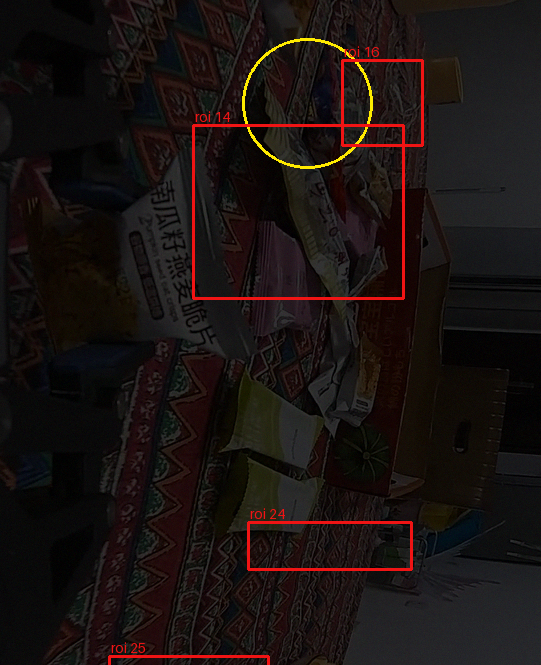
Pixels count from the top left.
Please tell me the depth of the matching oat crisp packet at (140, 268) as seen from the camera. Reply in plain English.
Close to 0.121 metres.
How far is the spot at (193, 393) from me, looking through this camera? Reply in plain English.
0.289 metres from the camera.
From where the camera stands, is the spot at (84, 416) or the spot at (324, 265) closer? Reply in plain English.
That's the spot at (84, 416).
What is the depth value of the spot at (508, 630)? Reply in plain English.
It's about 1.421 metres away.
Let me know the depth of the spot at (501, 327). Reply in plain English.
4.562 metres, roughly.
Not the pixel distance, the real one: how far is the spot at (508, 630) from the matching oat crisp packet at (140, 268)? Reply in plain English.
roughly 1.947 metres
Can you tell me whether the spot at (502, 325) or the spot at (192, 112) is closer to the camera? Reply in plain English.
Should be the spot at (192, 112).
